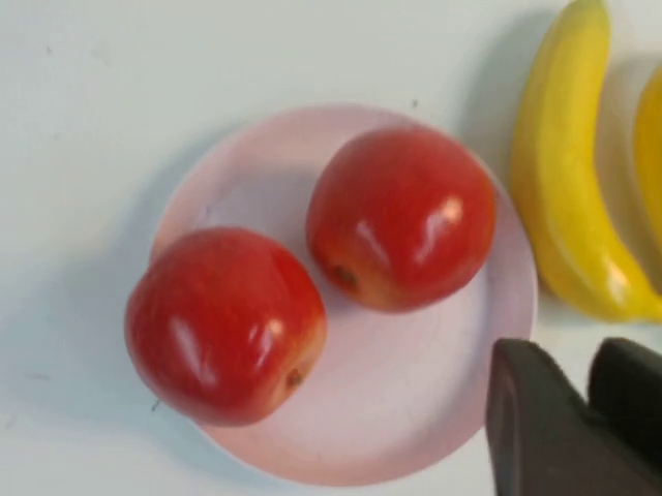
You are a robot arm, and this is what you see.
Quick one: depth of the spot at (331, 390)?

30.3 cm.

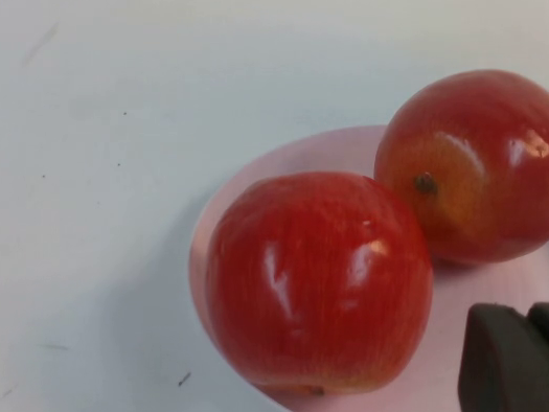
Quick one: depth of the apples near (319, 277)?

19.0 cm.

